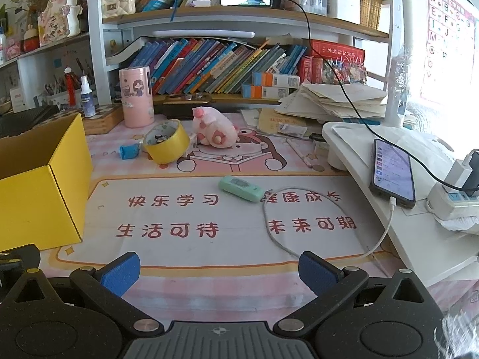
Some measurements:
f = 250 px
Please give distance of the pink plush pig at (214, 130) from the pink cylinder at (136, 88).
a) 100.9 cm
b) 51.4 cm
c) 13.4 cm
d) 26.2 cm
d) 26.2 cm
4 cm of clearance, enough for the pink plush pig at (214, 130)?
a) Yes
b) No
b) No
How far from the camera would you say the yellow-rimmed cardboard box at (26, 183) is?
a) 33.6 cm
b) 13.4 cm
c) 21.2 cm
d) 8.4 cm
c) 21.2 cm
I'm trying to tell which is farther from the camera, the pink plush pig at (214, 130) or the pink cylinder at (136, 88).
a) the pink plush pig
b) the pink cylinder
b) the pink cylinder
